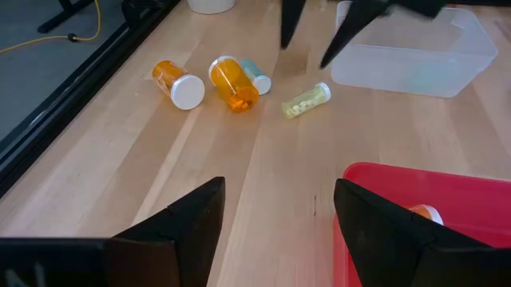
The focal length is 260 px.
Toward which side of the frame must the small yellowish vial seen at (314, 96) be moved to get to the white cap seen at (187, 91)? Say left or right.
left
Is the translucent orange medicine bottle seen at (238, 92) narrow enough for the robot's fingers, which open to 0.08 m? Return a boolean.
true
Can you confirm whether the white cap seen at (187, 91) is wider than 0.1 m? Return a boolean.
false
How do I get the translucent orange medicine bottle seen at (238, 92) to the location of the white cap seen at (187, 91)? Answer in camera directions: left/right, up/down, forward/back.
left: 0.064 m, up: 0.001 m, forward: 0.000 m
